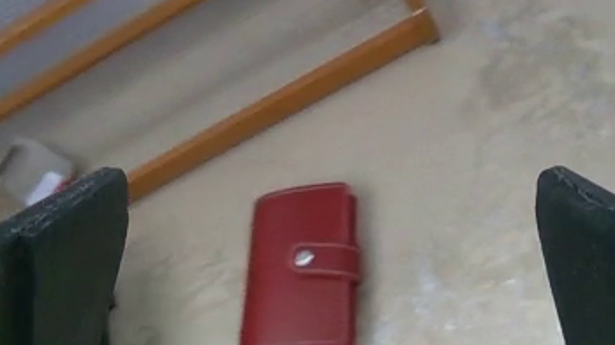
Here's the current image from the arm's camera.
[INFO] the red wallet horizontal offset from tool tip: 1.9 cm left
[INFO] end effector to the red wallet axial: 10.0 cm
